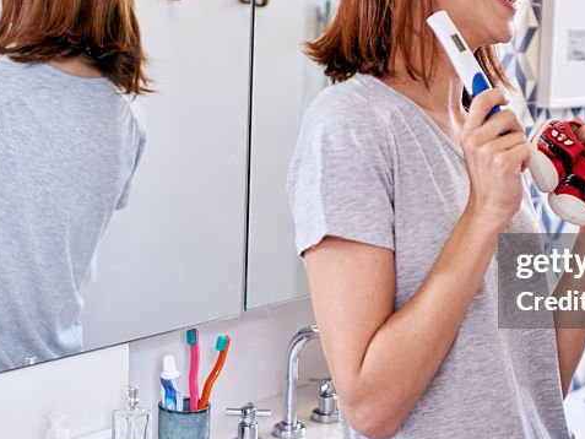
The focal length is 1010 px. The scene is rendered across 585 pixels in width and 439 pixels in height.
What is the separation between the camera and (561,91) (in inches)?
78.9

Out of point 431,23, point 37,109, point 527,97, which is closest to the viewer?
point 431,23

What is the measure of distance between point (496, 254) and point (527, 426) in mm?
169

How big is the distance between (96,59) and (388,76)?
0.45 meters

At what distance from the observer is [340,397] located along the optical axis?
0.93 metres

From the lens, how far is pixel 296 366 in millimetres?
1567

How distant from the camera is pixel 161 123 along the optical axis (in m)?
1.38

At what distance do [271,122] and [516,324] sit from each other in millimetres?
659

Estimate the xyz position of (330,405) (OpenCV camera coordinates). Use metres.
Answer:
(0.06, 0.29, 1.64)

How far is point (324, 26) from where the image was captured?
5.22 feet

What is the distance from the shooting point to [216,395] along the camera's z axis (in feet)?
5.23

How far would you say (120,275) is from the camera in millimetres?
1354

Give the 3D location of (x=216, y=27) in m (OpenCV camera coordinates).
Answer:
(-0.11, -0.27, 1.43)

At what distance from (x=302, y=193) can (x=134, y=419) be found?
1.77 feet

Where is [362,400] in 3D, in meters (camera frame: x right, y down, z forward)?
(0.06, 0.16, 0.90)

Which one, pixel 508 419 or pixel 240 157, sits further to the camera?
pixel 240 157

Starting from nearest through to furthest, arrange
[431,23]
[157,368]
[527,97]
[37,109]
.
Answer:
[431,23], [37,109], [157,368], [527,97]

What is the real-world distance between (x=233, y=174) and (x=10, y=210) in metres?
0.38

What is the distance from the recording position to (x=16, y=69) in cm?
120

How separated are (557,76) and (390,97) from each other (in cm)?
113

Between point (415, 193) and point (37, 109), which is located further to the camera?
point (37, 109)

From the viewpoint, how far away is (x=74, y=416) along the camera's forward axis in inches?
51.8

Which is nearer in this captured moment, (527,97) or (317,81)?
(317,81)
